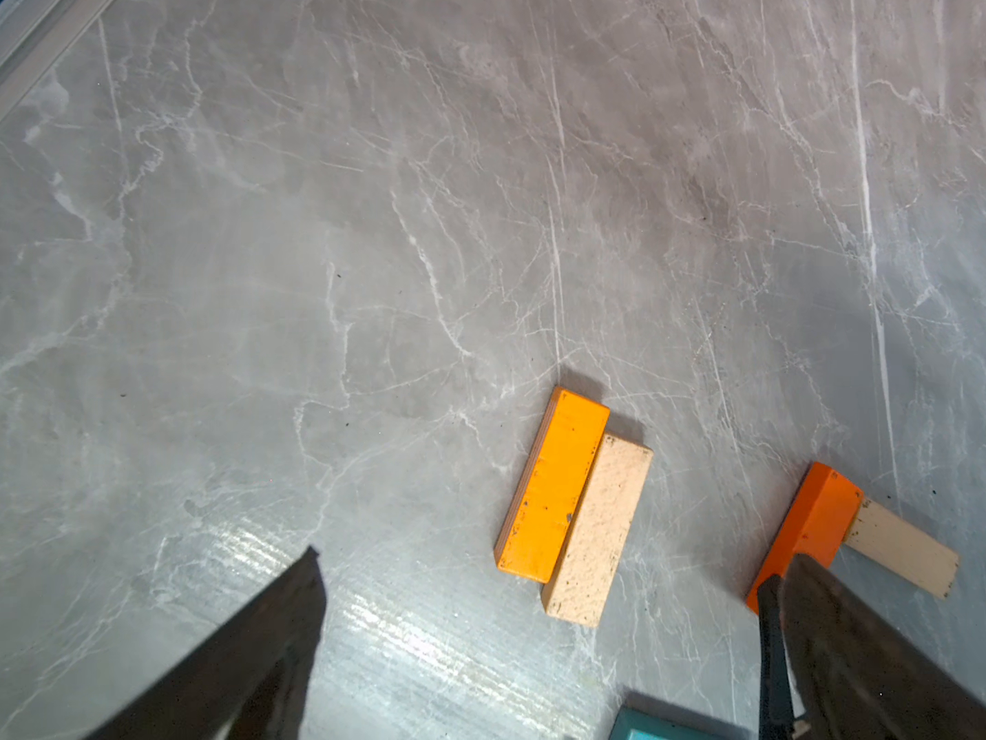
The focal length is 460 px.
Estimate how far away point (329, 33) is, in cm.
21.9
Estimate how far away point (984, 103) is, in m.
0.320
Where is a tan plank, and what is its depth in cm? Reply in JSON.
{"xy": [578, 586], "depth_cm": 23.4}
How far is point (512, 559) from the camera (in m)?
0.226
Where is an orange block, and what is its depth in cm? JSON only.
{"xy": [826, 503], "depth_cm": 26.7}
